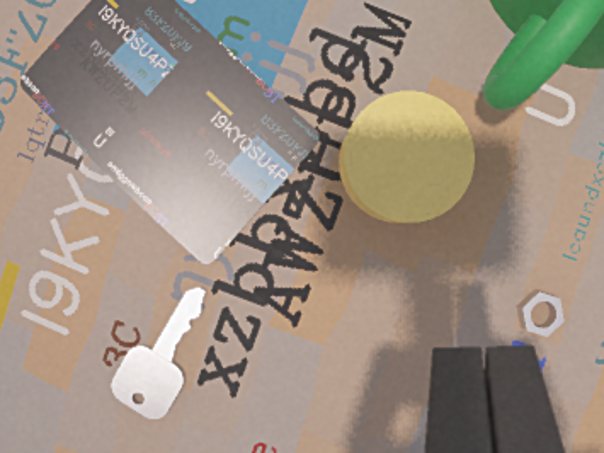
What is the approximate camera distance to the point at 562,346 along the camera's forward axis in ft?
0.744

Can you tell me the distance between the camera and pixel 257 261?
0.739 feet

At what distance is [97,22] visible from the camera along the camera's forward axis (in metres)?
0.223

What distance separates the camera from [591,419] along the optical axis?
0.227 metres

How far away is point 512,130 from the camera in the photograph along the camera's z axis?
0.226 meters

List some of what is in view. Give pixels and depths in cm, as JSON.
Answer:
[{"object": "card", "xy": [169, 113], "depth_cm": 22.4}, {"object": "cylinder", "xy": [407, 157], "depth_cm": 20.3}, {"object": "nut", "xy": [552, 319], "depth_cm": 22.3}]

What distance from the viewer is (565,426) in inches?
8.93

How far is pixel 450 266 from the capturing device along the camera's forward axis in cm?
22.6
